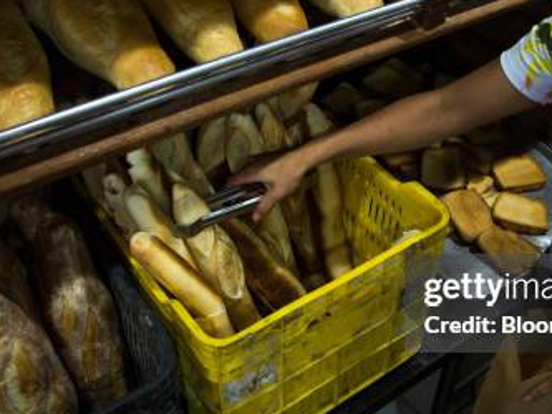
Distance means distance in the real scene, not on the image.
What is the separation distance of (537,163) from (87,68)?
1.31 meters

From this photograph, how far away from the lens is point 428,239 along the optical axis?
1.21 metres

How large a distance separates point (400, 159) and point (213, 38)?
3.03 ft

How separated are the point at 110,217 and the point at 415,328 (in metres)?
0.64

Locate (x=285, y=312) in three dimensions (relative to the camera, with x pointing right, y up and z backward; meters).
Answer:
(0.02, -0.16, -1.08)

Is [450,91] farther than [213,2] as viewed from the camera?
Yes

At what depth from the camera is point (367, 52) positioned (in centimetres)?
107

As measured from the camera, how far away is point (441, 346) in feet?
4.83

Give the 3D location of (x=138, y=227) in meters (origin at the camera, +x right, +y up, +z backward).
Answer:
(-0.23, -0.03, -1.19)

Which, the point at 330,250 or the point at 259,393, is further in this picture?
the point at 330,250

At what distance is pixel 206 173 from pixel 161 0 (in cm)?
42

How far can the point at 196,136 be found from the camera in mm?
1438

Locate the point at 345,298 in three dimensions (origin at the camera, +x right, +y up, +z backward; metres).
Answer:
(0.12, -0.15, -1.16)

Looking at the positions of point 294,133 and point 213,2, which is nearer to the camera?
point 213,2

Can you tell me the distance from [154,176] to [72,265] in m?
0.21

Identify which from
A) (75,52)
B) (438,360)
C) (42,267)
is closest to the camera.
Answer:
(75,52)

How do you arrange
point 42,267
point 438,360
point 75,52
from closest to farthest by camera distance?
point 75,52
point 42,267
point 438,360

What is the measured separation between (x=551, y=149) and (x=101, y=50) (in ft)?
4.55

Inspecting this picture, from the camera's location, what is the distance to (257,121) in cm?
142

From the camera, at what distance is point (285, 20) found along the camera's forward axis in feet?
3.53

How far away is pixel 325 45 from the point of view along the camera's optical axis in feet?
3.31

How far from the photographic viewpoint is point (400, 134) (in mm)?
1282

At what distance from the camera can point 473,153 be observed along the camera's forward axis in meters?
1.87
